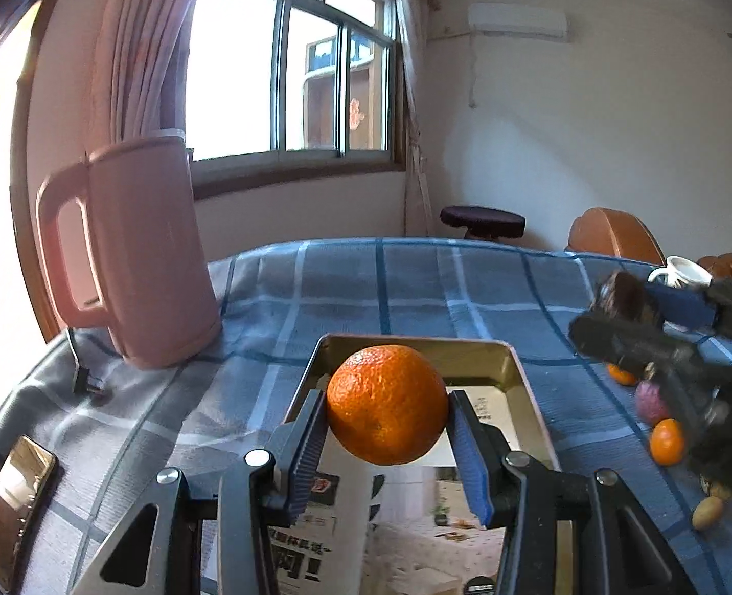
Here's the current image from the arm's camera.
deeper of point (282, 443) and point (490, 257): point (490, 257)
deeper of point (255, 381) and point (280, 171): point (280, 171)
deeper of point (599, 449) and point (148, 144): point (148, 144)
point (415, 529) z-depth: 13.7cm
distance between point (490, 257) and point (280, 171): 117.6cm
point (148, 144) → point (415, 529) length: 35.9cm
